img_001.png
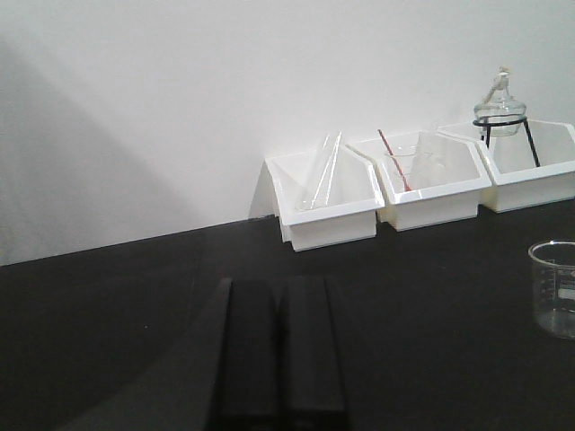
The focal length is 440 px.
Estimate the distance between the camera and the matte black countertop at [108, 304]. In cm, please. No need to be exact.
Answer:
62 centimeters.
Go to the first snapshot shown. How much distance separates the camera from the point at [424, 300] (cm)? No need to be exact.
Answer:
50 centimeters.
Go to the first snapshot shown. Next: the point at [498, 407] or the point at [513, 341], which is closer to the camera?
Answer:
The point at [498, 407].
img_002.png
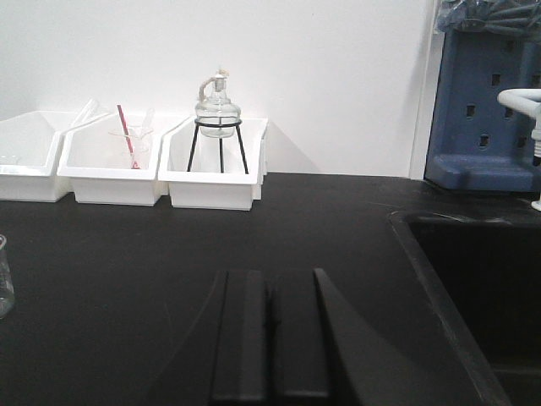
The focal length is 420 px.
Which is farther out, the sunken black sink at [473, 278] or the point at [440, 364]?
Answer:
The sunken black sink at [473, 278].
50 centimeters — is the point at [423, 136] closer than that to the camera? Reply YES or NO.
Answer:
NO.
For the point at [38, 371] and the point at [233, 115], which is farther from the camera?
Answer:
The point at [233, 115].
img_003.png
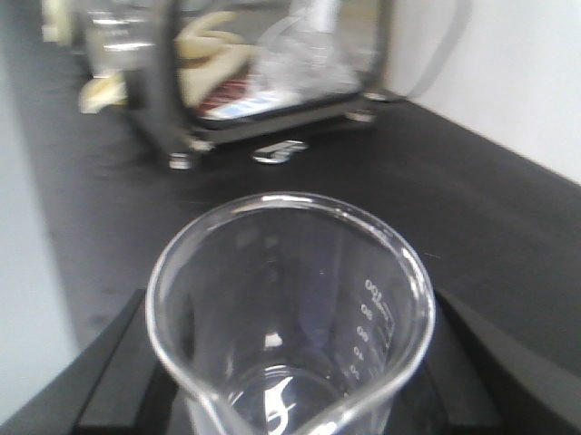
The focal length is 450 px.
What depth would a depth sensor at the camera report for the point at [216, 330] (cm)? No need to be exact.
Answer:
12 centimeters.
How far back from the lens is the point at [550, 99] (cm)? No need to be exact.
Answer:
72 centimeters.
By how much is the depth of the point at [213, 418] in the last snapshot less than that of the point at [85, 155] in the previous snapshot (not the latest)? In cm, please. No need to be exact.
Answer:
62 centimeters.
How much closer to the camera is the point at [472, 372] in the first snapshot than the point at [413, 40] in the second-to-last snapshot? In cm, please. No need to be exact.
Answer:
39 centimeters.
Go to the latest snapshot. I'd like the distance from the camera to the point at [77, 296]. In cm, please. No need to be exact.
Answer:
51 centimeters.
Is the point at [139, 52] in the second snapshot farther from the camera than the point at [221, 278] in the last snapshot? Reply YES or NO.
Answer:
YES.
